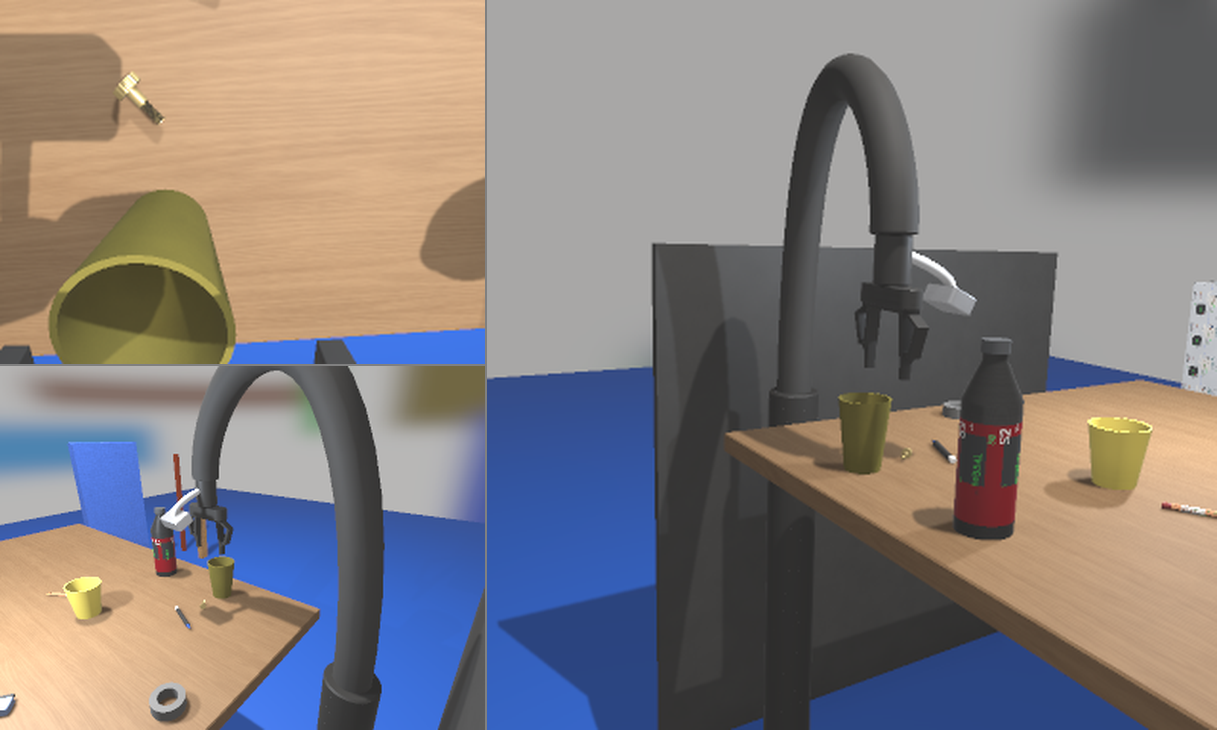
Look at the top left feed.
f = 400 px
the bolt located at (137, 96) camera distance: 19 cm.
the point at (23, 103) depth: 20 cm.
the point at (440, 107) z distance from camera: 22 cm.
estimated depth of the cup located at (147, 307): 19 cm.
distance camera to the point at (258, 321): 25 cm.
farthest of the point at (28, 66) and the point at (393, 206): The point at (393, 206).
depth of the point at (151, 329): 18 cm.
Euclidean distance the bolt located at (137, 96) to the cup located at (147, 307): 10 cm.
